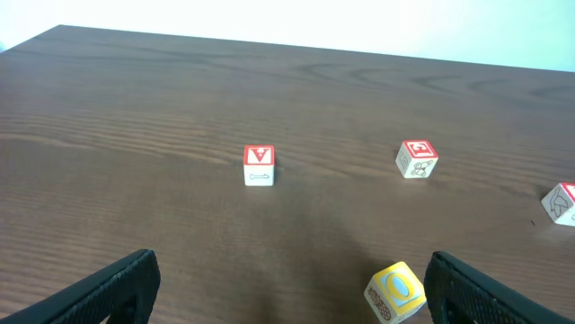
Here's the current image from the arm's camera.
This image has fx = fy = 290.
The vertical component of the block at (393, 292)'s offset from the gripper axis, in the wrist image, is 9.8 cm down.
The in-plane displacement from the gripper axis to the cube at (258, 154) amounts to 3.2 cm left and 5.1 cm down.
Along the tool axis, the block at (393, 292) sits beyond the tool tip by 7.1 cm.
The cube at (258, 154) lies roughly 20.9 cm from the fingertips.
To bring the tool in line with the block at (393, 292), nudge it right.
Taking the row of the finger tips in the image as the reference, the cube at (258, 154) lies above it.
